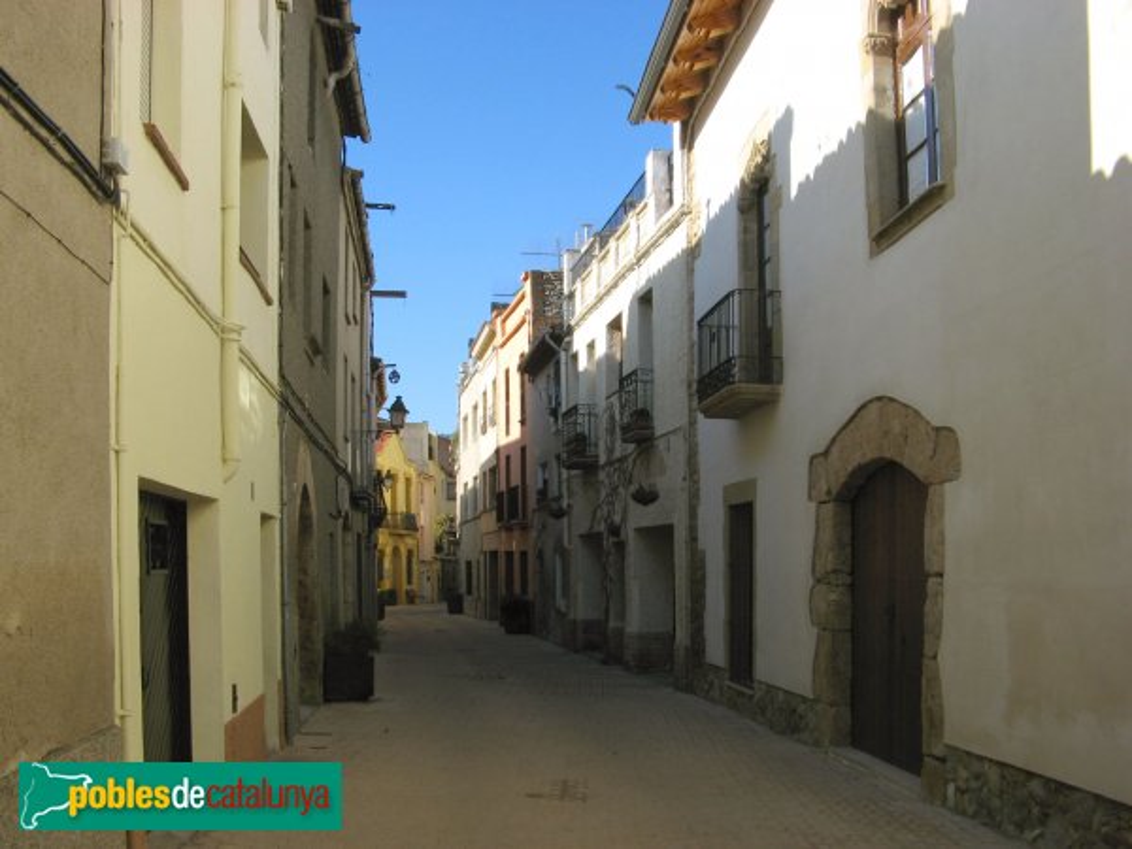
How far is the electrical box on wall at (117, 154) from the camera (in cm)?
496.9
